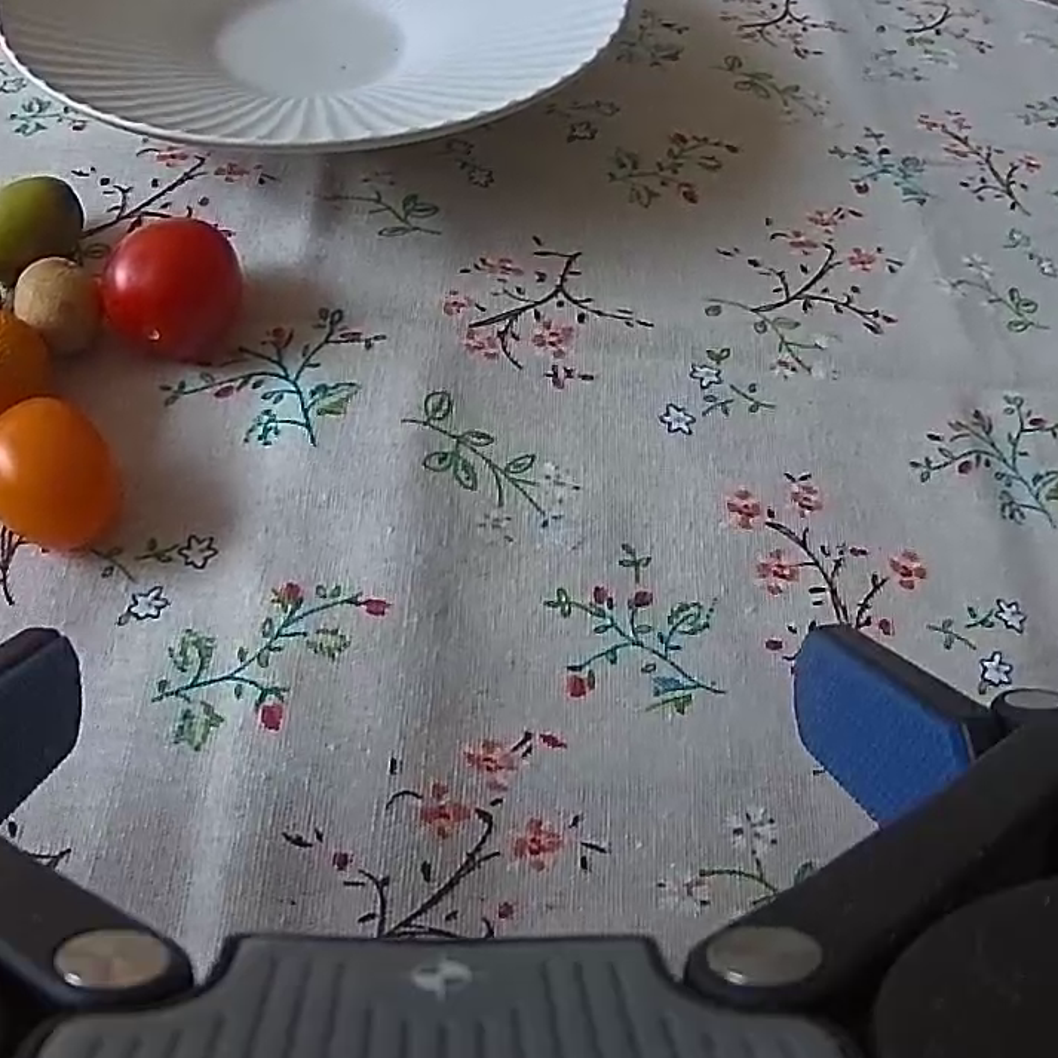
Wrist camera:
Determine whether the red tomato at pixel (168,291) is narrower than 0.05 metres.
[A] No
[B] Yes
[B]
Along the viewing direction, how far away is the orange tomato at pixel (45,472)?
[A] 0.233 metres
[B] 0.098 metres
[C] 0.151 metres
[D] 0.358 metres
[A]
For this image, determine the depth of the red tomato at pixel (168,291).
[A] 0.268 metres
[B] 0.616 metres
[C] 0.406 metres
[A]
